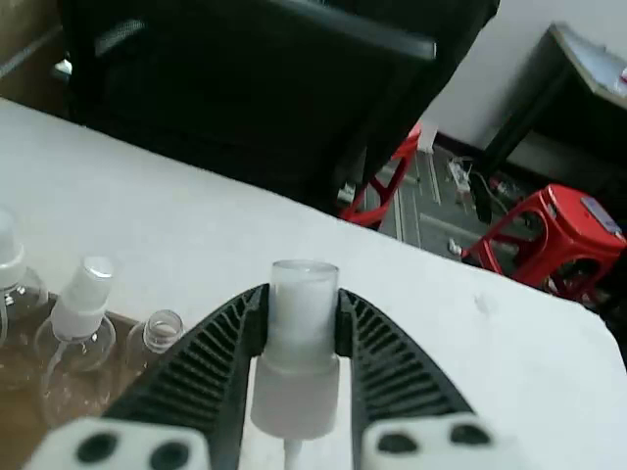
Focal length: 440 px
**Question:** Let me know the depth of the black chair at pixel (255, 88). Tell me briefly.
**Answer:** 58.8cm from the camera.

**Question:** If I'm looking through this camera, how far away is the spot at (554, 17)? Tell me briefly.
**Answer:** That's 186.1cm.

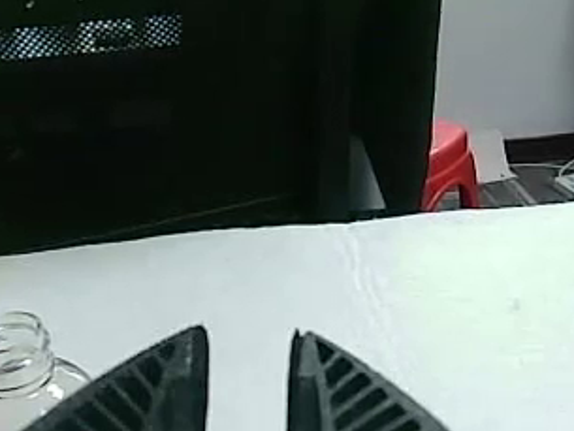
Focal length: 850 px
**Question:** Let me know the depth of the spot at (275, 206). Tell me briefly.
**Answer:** 70.7cm from the camera.

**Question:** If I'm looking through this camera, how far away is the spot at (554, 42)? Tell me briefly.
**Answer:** That's 218.0cm.

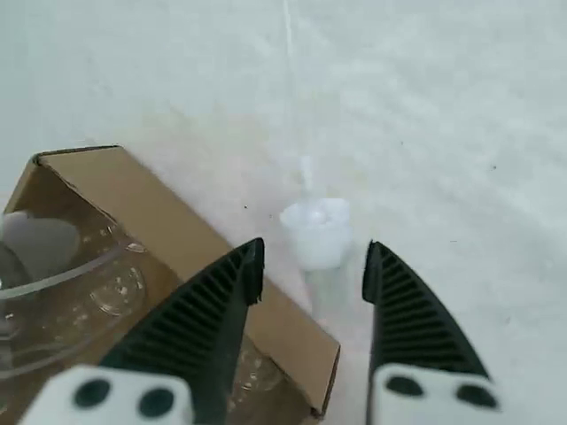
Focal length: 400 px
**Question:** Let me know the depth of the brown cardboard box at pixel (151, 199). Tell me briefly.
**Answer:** 20.4cm from the camera.

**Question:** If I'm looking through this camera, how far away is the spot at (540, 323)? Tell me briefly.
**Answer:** That's 18.2cm.

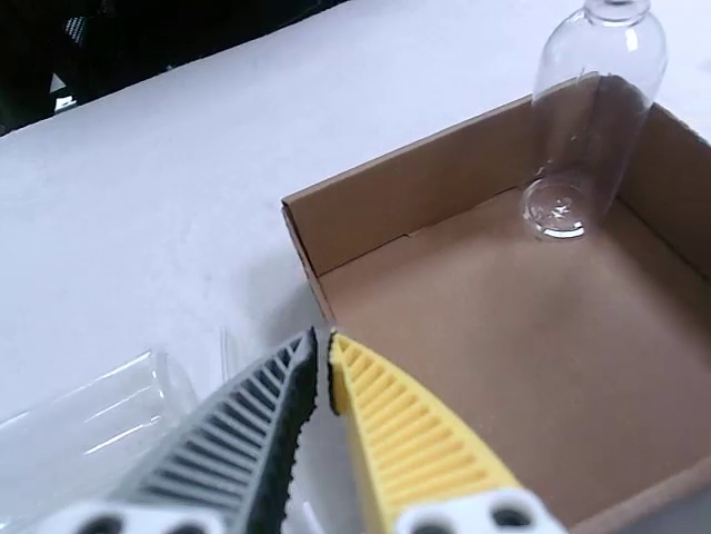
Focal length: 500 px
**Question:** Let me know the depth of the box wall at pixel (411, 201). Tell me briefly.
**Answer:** 26.3cm from the camera.

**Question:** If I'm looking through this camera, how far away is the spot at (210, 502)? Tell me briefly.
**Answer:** That's 8.1cm.

